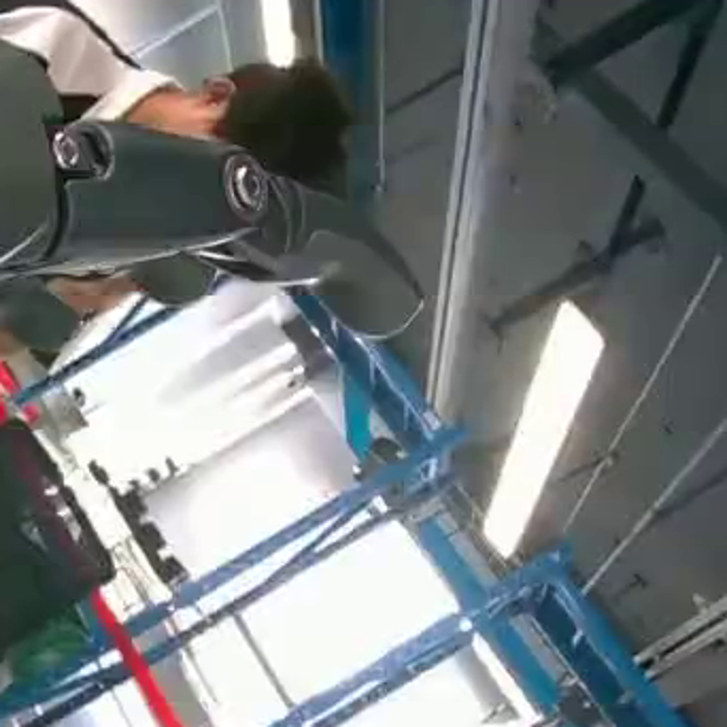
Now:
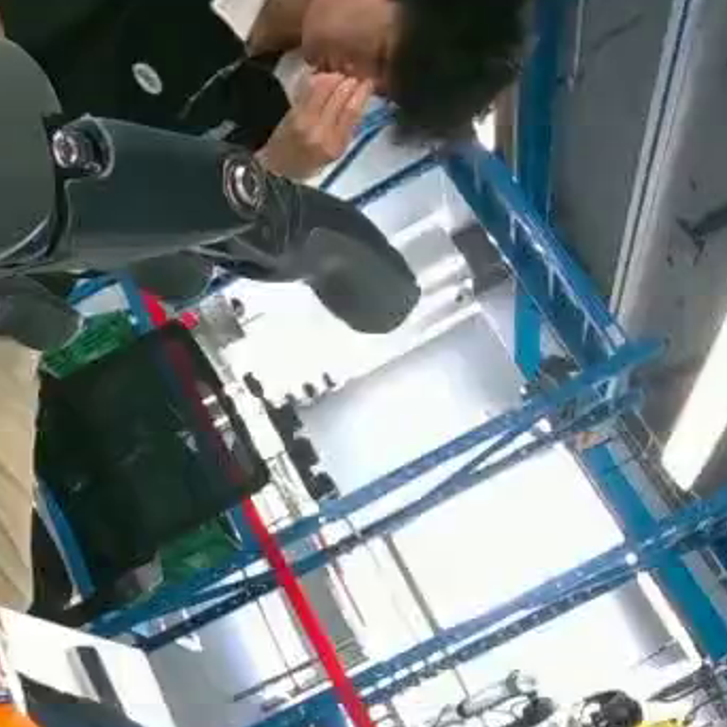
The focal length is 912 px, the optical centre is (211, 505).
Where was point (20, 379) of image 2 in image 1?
out of view
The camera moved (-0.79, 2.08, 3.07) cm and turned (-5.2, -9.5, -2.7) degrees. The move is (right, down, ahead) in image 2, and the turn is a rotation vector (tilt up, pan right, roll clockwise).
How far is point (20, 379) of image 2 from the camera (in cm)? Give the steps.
Match in image 1: out of view, so can't triangulate
Estimated depth ≈ 125.8 cm
